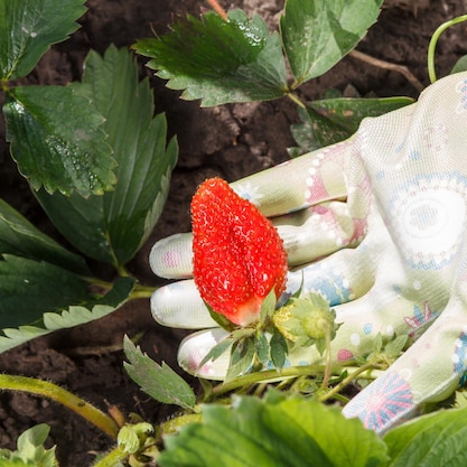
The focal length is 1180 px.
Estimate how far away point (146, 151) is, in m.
0.56
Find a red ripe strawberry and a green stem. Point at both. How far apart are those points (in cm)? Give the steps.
Red ripe strawberry: at (234, 252), depth: about 47.1 cm
Green stem: at (268, 376), depth: about 48.5 cm
Offset across the image: about 5.3 cm
Depth offset = 48.5 - 47.1 = 1.4 cm
Total distance = sqrt(offset across the image^2 + depth offset^2) = sqrt(5.3^2 + 1.4^2) = 5.5 cm
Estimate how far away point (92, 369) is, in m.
0.58
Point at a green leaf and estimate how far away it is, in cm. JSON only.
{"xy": [134, 167], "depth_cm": 55.6}
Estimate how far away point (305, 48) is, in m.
0.53
